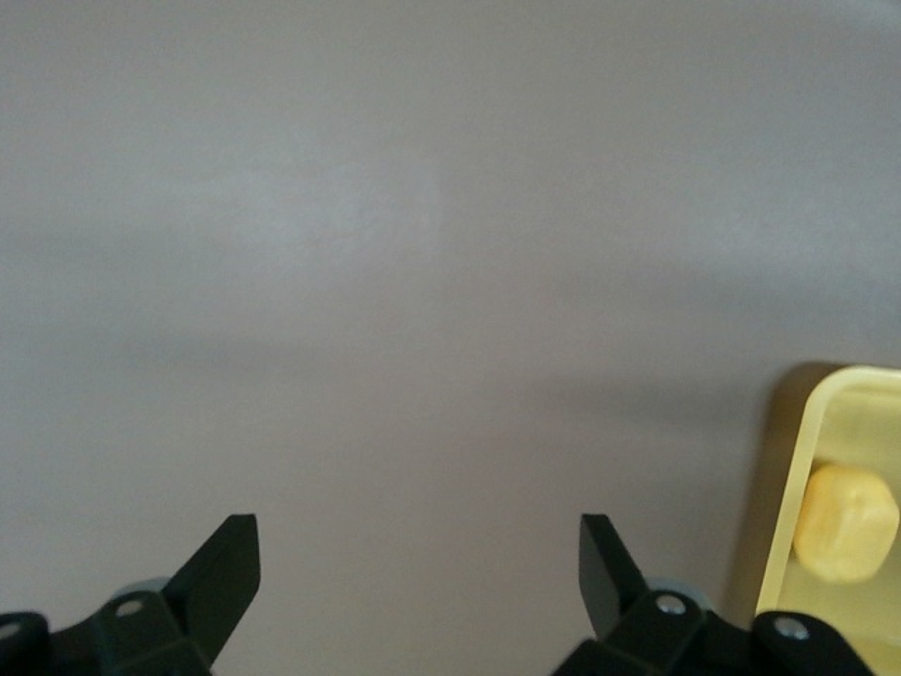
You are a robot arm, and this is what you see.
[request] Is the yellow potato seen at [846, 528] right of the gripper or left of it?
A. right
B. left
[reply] A. right
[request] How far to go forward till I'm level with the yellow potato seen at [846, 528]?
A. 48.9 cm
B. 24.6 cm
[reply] B. 24.6 cm
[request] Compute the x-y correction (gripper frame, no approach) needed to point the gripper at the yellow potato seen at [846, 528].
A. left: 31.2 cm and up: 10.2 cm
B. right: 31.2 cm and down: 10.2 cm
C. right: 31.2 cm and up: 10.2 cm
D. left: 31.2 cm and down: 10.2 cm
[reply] B. right: 31.2 cm and down: 10.2 cm
